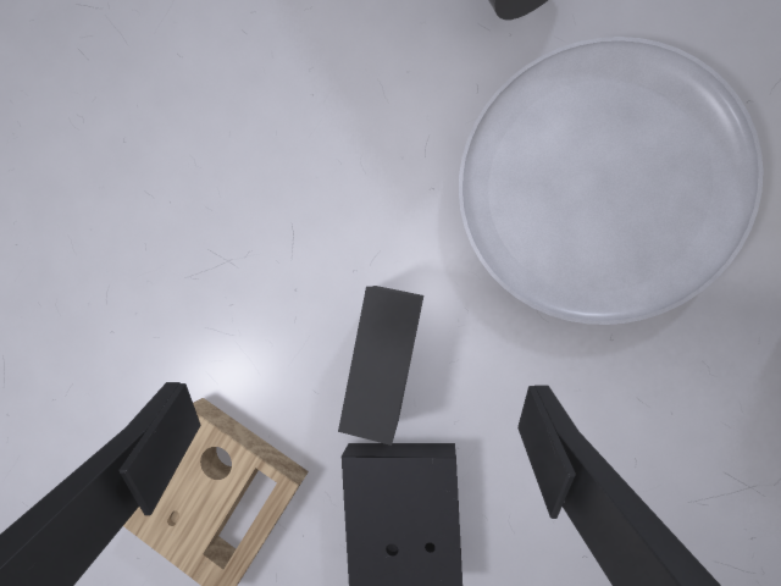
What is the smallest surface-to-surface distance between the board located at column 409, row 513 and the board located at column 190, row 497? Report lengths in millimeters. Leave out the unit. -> 25
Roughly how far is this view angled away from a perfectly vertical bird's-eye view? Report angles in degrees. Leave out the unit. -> 8
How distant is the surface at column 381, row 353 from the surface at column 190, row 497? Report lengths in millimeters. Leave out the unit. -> 145
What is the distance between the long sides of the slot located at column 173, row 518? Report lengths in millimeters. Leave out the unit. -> 5
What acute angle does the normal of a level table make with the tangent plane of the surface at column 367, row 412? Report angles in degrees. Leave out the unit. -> 90
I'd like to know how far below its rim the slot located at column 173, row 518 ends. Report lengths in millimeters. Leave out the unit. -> 3
